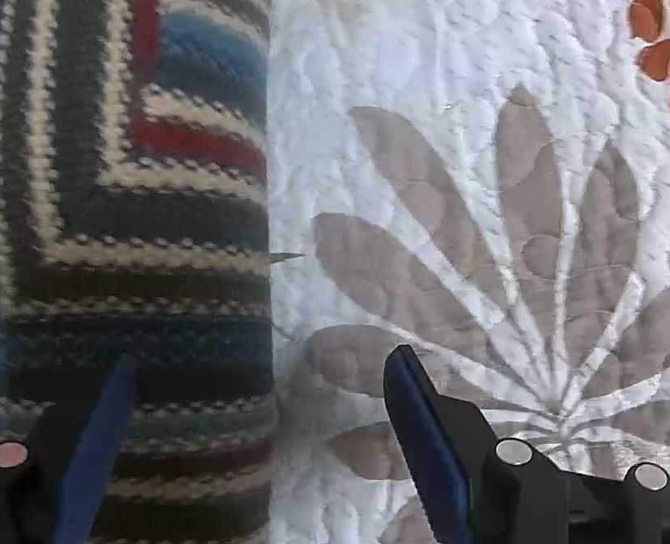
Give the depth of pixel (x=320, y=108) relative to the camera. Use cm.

20.0

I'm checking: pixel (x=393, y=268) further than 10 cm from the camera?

yes

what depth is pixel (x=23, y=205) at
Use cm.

11.7

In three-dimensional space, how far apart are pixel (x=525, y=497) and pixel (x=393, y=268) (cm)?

11.9

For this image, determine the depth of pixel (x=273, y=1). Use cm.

21.5

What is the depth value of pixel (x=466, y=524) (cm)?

7.2

